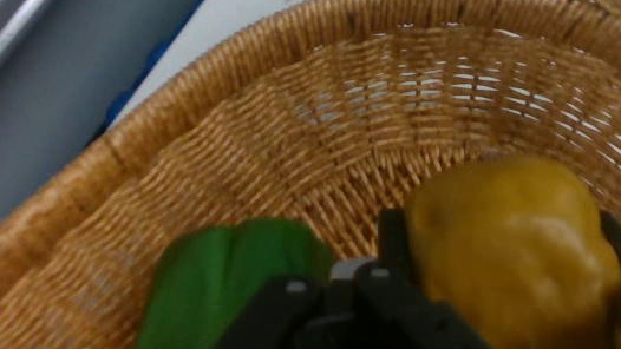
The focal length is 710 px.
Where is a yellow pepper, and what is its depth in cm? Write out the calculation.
Pixel: (510, 247)
Endpoints: (415, 268), (613, 250)
Apparent span = sqrt((613 - 415)^2 + (268 - 250)^2) = 199 px
Actual span: about 4.2 cm
Depth = focal length * actual span / apparent span = 710 * 4.2 / 199 = 15.0 cm
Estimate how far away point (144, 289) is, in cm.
27.6
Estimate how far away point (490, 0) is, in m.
0.26
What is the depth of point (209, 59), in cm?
25.5
